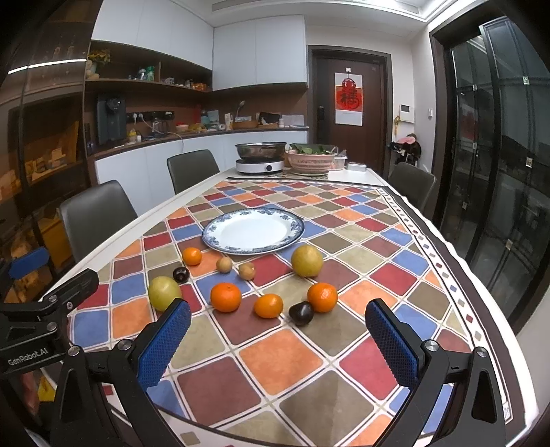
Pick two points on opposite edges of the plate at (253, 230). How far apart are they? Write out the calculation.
Actual size ≈ 21.7 cm
Opposite edges: (202, 232), (304, 229)
Size in the image = sqrt((304 - 202)^2 + (232 - 229)^2) = 102 px
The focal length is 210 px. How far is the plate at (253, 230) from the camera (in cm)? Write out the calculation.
Distance = focal length * actual size / size in the image = 210 * 21.7 / 102 = 44.7 cm
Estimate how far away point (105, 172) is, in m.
0.787
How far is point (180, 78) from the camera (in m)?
1.580
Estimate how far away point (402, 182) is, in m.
0.834
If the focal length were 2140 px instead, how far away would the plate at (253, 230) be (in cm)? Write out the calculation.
Distance = focal length * actual size / size in the image = 2140 * 21.7 / 102 = 455.3 cm
